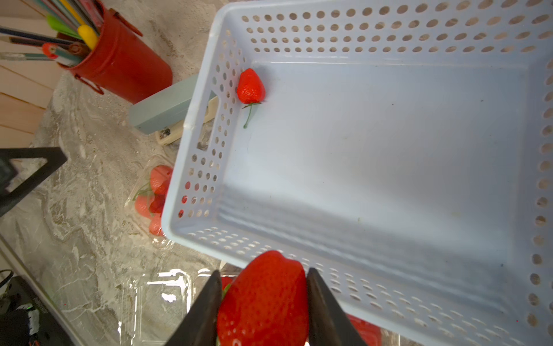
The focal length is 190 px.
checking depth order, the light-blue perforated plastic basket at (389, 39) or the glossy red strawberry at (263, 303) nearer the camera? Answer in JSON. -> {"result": "glossy red strawberry"}
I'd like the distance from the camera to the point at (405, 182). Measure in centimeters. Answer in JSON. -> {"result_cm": 21.4}
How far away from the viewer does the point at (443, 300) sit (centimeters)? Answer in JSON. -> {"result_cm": 18.9}
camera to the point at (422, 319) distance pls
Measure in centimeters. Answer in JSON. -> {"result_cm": 14.8}
